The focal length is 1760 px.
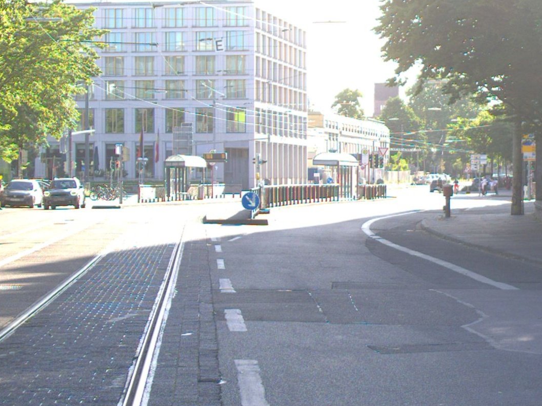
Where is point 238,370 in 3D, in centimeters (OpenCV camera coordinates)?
(-25, 129, 1362)

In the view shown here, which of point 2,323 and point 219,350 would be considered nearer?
point 219,350

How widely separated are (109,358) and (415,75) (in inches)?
1820

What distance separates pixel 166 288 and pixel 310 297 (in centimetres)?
229

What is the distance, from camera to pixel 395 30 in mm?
49868

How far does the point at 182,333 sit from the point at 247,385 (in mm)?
4011

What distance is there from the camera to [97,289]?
22969 mm

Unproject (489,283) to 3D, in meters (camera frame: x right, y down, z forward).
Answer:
(3.22, 1.18, 25.82)

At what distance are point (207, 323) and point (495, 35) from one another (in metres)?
32.6

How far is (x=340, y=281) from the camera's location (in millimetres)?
25653

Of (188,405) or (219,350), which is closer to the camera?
(188,405)

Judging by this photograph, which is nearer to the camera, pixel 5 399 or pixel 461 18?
pixel 5 399

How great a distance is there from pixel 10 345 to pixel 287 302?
6.09 meters

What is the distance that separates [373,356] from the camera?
49.0ft

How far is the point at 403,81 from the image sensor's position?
59.9 meters

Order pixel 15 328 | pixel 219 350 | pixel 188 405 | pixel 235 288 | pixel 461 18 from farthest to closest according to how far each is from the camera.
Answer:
pixel 461 18, pixel 235 288, pixel 15 328, pixel 219 350, pixel 188 405

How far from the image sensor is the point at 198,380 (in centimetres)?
1297

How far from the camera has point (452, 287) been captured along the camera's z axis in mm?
24575

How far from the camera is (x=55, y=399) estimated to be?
38.8 ft

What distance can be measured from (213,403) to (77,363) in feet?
8.51

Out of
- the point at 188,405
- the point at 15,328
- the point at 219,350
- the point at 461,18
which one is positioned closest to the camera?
the point at 188,405

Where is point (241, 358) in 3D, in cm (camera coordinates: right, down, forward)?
(-25, 128, 1454)

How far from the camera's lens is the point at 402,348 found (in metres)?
15.7
